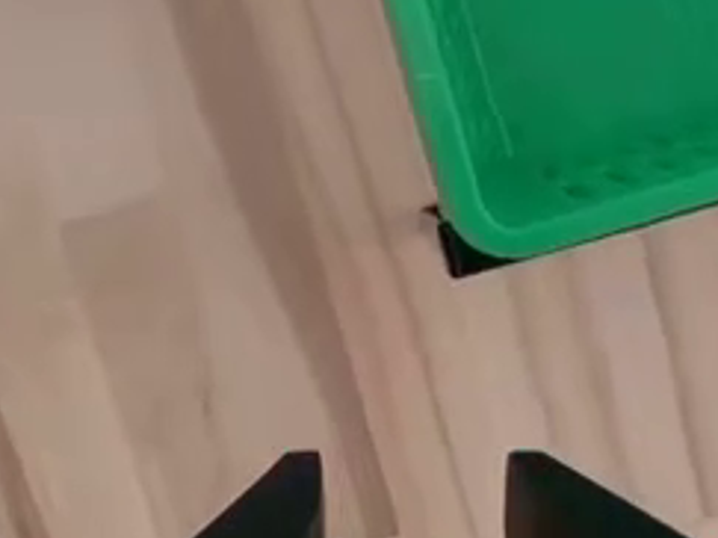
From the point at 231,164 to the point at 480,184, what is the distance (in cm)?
22.9

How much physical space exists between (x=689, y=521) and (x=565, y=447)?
0.185 ft

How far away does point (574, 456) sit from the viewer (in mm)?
368

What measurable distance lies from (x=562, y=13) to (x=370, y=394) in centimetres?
20.8

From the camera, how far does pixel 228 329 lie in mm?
369

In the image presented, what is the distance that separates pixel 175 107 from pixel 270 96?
3.6cm

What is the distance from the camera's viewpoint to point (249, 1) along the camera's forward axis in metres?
0.360

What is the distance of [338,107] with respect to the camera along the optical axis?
361 mm

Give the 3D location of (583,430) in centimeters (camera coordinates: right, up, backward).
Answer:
(8.6, -6.2, -36.8)

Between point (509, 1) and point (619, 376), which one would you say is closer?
point (509, 1)

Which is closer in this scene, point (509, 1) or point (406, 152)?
point (509, 1)

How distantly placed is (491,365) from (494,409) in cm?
1.7

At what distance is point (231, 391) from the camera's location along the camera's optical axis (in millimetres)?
371

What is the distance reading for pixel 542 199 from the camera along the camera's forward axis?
155 mm

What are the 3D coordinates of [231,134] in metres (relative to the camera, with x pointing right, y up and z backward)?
(-0.048, 0.050, -0.364)

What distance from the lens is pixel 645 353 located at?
0.365m

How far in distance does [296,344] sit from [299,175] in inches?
2.52

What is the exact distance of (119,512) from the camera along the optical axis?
0.376m

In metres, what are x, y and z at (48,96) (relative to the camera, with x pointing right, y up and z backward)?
(-0.118, 0.065, -0.364)

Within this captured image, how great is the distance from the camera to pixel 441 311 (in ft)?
1.200

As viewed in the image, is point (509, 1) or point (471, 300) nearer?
point (509, 1)
